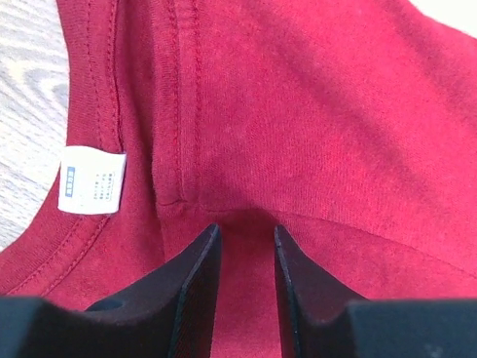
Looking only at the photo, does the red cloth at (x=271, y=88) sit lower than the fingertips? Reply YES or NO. NO.
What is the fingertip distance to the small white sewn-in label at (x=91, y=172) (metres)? The gap is 0.062 metres.
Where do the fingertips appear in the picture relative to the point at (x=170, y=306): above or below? The fingertips appear above the point at (x=170, y=306) in the picture.
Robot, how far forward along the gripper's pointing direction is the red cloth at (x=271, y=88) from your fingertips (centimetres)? 3.5 centimetres ahead.
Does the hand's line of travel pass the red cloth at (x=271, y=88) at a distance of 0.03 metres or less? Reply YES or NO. NO
